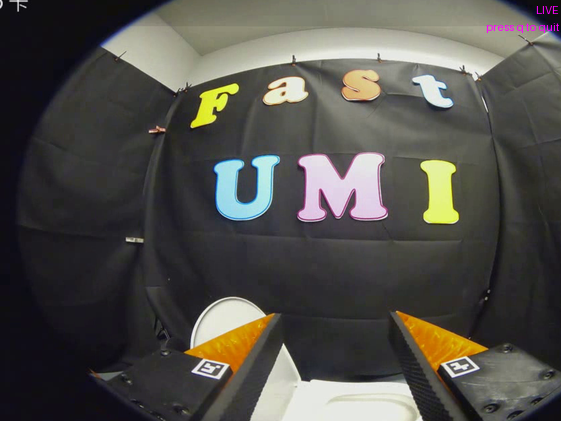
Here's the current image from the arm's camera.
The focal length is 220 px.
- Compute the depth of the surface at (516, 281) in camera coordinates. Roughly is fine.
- About 44 cm.
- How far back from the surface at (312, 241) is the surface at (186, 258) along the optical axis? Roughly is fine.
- The surface at (186, 258) sits 18 cm further back.
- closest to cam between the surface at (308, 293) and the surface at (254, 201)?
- The surface at (308, 293), it seems.
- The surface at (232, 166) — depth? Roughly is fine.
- The camera is 101 cm from the surface at (232, 166).
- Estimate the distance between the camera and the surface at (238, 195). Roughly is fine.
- Maybe 96 cm.
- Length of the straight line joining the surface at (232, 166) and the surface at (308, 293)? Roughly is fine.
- Best guess: 72 cm.
